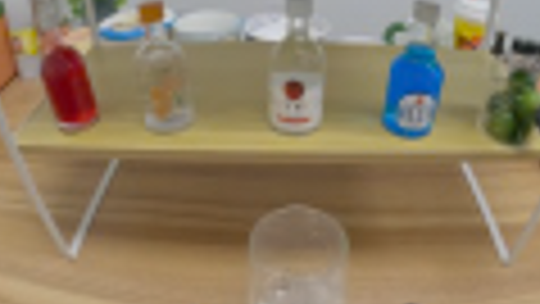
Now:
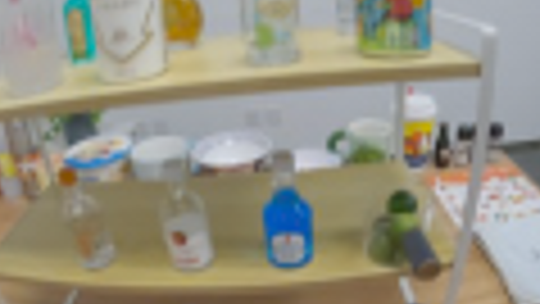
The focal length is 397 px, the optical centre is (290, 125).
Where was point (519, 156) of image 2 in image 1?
hidden
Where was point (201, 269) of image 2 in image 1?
[307, 132]
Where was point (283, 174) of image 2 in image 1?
[425, 26]
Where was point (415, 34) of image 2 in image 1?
out of view
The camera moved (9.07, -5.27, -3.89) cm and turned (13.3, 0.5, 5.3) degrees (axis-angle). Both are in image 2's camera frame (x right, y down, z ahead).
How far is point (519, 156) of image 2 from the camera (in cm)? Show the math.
Same point in image 1: hidden, so can't triangulate
Depth by eye ≈ 229.3 cm
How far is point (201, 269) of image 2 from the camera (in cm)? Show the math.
Same point in image 1: (307, 132)
Lens distortion: too large to triangulate
Depth by eye ≈ 32.2 cm
